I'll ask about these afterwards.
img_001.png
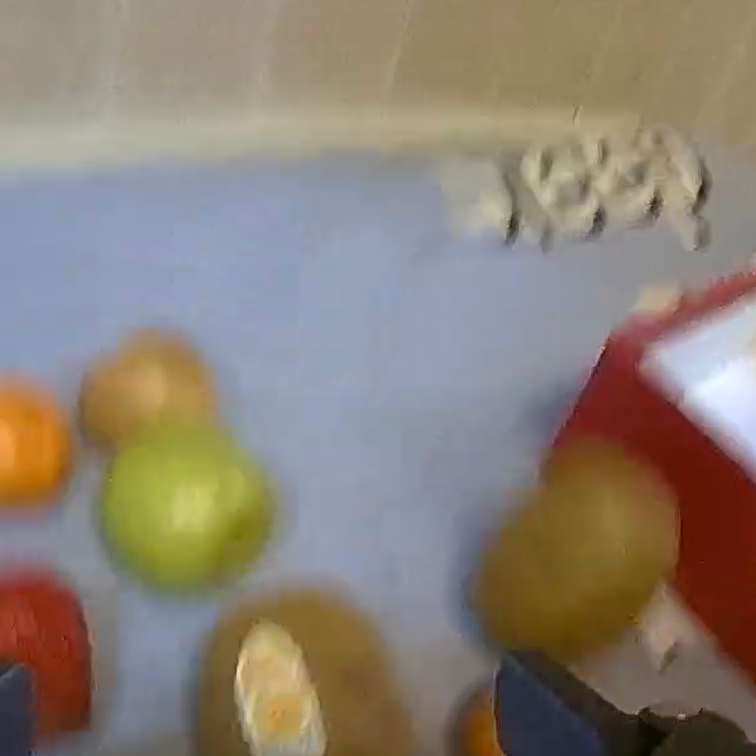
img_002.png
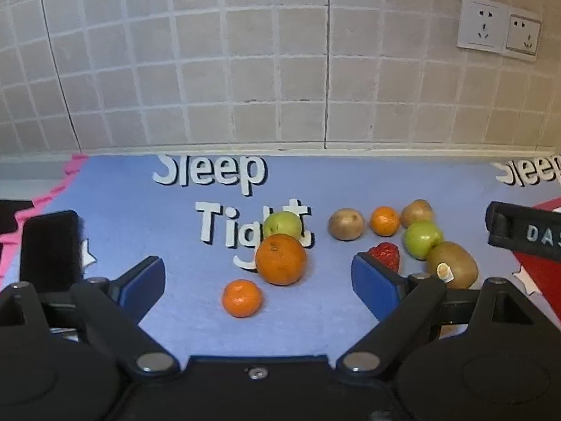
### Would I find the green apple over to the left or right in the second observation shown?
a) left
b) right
b

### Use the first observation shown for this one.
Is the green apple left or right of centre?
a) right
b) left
b

